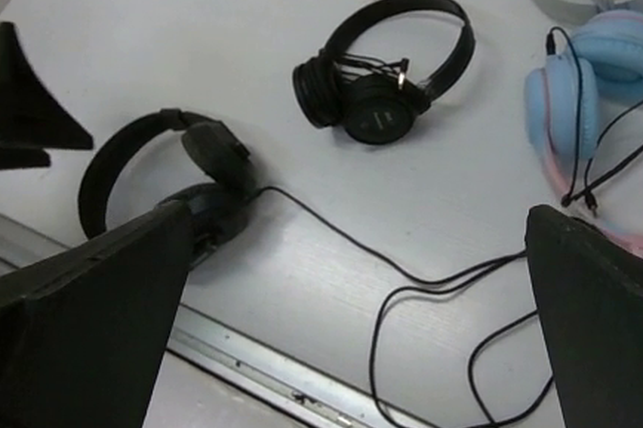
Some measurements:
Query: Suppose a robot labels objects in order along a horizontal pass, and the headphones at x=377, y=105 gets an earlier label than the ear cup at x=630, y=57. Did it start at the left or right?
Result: left
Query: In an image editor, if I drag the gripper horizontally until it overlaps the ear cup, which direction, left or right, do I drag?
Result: right
